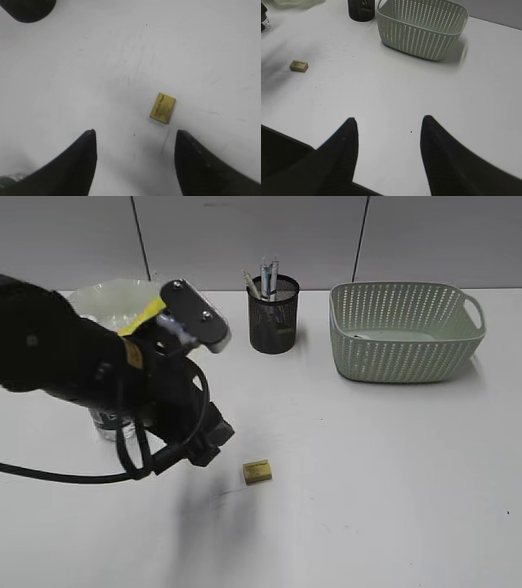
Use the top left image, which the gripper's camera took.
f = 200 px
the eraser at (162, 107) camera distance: 23 centimetres
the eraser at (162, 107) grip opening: 2 centimetres
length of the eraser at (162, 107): 3 centimetres
